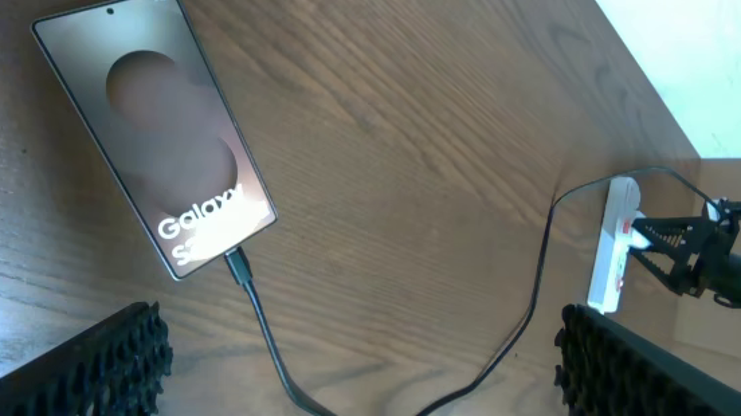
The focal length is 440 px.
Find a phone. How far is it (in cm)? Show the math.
Position in the image: (121, 47)
Endpoints: (99, 4), (237, 246)
Size in the image = √((237 - 99)² + (246 - 4)²) = 279 px
Actual size ≈ 15.9 cm
Depth = focal length × actual size / size in the image = 440 × 15.9 / 279 = 25.1 cm
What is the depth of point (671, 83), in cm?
77.7
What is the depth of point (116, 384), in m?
0.082
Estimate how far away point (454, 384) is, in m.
0.458
